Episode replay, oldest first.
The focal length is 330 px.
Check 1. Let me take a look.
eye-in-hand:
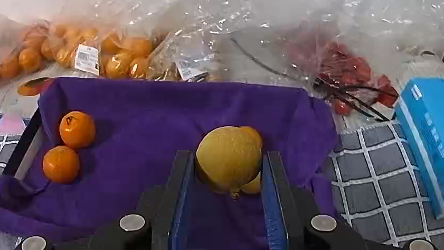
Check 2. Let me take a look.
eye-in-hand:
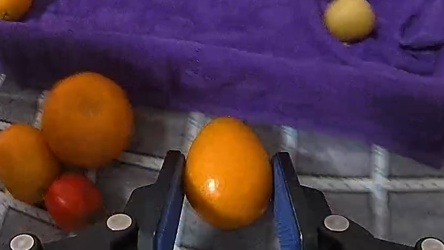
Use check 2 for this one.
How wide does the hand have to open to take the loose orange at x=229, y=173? Roughly 0.03 m.
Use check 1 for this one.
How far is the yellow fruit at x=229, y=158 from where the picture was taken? Approximately 0.11 m.
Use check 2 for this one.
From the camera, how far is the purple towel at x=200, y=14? Maybe 0.18 m.
